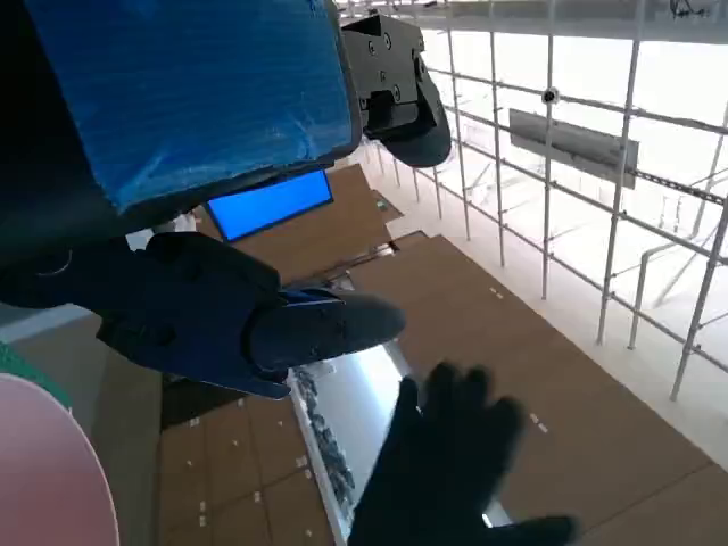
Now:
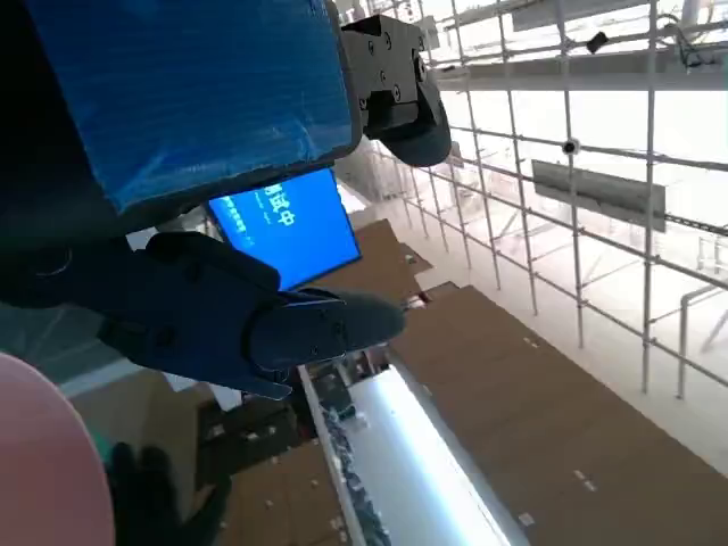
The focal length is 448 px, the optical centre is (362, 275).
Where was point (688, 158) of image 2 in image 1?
[665, 114]
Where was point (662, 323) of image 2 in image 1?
[622, 278]
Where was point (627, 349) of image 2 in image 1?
[586, 302]
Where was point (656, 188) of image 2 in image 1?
[631, 143]
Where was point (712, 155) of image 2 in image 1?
[688, 111]
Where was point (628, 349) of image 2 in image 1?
[587, 302]
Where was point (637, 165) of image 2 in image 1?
[614, 118]
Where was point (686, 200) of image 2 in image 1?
[657, 157]
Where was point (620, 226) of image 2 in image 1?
[591, 181]
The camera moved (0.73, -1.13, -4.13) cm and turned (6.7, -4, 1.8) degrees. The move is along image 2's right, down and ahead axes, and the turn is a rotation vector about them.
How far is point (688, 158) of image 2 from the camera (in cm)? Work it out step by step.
In image 1: (665, 114)
Lens distortion: small
Corrected for the turn = (665, 114) rotated by (-6.7, 4, -1.8) degrees = (696, 155)
Shift in x = 696 - 688 = 8 px, too small to triangulate
Depth ≈ 236.0 cm
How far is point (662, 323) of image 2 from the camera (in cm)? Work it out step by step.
In image 1: (622, 278)
Lens distortion: small
Corrected for the turn = (622, 278) rotated by (-6.7, 4, -1.8) degrees = (668, 323)
Shift in x = 668 - 662 = 6 px, too small to triangulate
Depth ≈ 284.6 cm
